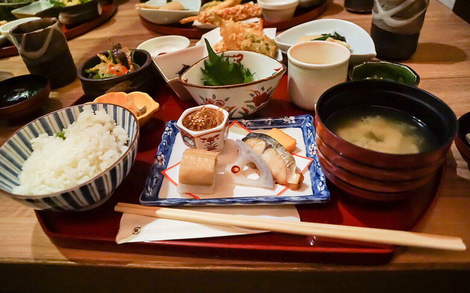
### how long is the thing, the wooden chopstick at x=302, y=228
Maybe 9.1 in.

### What is the true length of the white paper napkin, not its size in pixels?
Roughly 5.1 in at its longest.

### What distance separates the white oval serving bowl at x=240, y=92 from the camera?
About 13.0 in from the camera.

